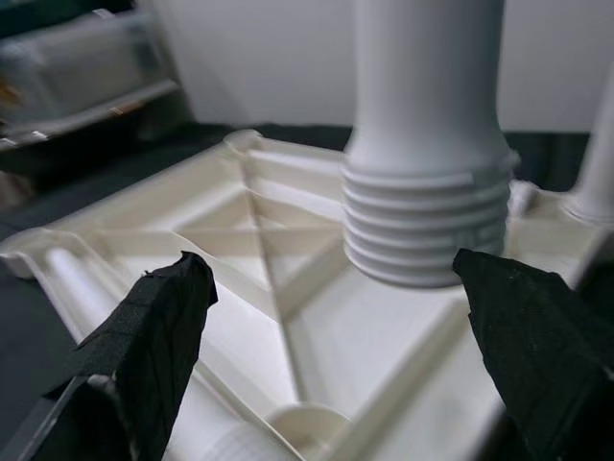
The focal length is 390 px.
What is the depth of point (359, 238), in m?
0.122
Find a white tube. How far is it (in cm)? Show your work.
Position in the image: (429, 163)
Edge pixels: (350, 143), (506, 143)
Size in the image = 506 - 350 = 156 px
True size ~ 4.5 cm
Depth = focal length * true size / size in the image = 390 * 4.5 / 156 = 11.2 cm
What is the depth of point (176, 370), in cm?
7.8
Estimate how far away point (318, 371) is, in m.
0.237
